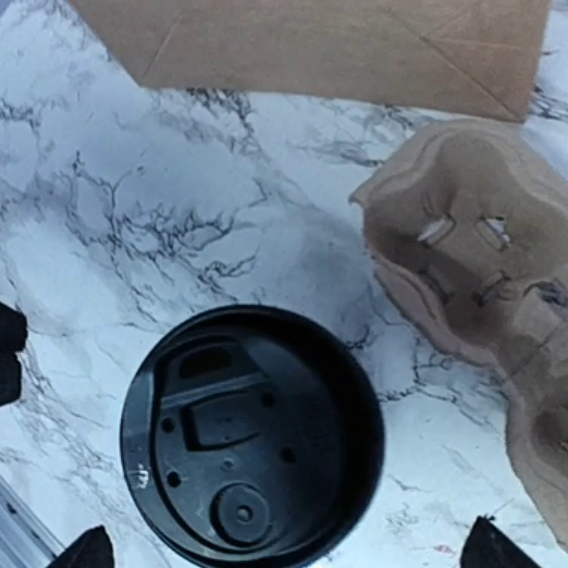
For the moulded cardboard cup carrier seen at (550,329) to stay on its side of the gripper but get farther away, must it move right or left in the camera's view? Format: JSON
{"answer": "right"}
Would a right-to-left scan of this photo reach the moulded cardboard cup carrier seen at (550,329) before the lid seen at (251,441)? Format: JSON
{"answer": "yes"}
